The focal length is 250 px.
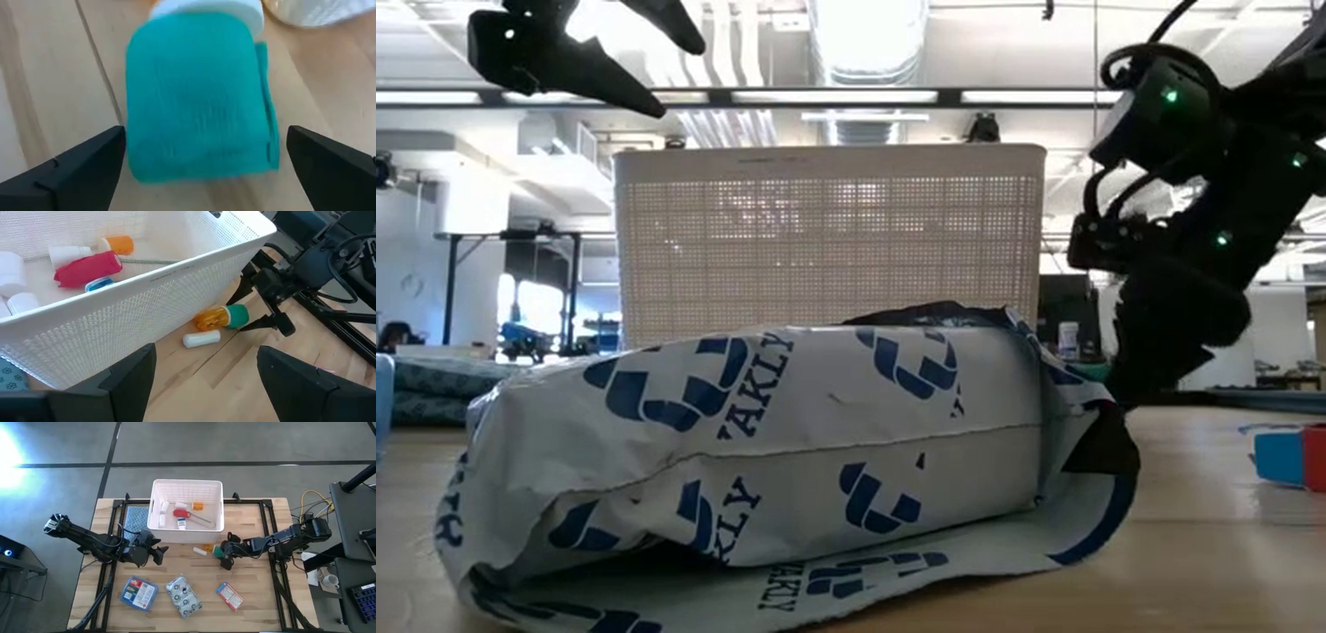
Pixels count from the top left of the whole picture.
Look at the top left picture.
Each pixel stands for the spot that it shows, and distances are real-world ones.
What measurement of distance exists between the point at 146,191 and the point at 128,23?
0.295 ft

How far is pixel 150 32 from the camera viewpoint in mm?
87

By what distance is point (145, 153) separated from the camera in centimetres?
8.4

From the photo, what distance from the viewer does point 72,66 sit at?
0.138 meters

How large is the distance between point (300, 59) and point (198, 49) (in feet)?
0.224

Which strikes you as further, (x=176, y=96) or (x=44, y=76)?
(x=44, y=76)

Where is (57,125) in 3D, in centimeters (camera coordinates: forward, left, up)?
(13.4, 6.9, -1.1)

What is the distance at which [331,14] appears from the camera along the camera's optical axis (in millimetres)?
108

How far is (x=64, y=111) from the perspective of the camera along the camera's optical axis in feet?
0.442

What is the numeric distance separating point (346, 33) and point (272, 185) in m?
0.086

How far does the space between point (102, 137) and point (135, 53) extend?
0.032 meters

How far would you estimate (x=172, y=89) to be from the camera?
3.32 inches

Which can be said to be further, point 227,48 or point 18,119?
point 18,119

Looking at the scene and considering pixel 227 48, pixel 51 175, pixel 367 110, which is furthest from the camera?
pixel 367 110

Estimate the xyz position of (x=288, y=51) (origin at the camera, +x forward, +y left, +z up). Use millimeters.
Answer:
(127, -51, 28)

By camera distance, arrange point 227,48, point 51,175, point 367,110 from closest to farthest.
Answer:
point 51,175, point 227,48, point 367,110

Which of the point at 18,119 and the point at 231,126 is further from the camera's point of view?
the point at 18,119

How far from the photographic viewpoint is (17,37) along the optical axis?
13.9 cm

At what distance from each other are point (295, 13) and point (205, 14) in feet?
0.153

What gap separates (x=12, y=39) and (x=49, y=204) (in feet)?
0.394

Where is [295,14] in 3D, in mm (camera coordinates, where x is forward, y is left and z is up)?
(109, -47, 39)

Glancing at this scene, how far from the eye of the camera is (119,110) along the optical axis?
5.32 inches

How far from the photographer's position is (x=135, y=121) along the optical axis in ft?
0.283
